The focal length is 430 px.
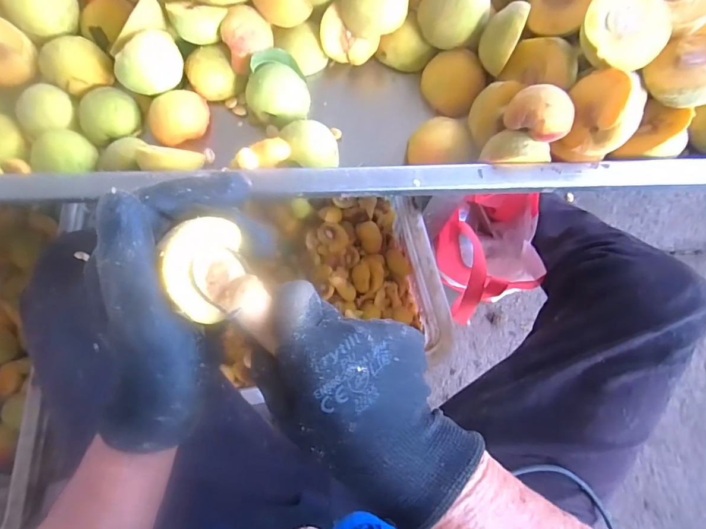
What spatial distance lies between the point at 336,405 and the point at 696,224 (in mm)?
984

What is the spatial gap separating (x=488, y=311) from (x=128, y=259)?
0.711m

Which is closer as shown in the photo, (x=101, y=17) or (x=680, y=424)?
(x=101, y=17)

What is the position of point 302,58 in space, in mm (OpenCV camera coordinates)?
(-51, -204, 435)

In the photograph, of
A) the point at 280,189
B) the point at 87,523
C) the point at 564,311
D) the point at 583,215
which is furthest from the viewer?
the point at 583,215

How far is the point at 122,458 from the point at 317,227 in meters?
0.413

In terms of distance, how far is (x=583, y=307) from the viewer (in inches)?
17.87

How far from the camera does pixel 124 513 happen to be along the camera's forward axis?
0.759 ft

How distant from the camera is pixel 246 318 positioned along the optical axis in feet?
0.698

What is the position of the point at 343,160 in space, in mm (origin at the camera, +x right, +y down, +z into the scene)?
(-10, -101, 425)

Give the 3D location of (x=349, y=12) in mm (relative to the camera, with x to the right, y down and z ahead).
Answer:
(-4, -228, 401)

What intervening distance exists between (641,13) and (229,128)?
1.172ft

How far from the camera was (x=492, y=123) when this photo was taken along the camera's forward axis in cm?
39.1

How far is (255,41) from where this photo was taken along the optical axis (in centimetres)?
40.1

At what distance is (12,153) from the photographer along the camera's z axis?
39.4cm

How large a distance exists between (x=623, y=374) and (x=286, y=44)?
44.0cm

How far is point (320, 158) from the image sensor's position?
15.41 inches

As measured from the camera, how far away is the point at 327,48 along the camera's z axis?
424 mm

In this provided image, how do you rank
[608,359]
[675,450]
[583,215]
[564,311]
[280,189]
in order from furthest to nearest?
[675,450] → [583,215] → [564,311] → [608,359] → [280,189]

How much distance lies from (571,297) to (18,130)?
1.872ft

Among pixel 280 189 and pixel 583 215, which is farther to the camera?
pixel 583 215

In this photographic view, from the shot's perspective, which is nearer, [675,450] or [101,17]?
[101,17]

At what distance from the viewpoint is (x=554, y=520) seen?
0.231 metres
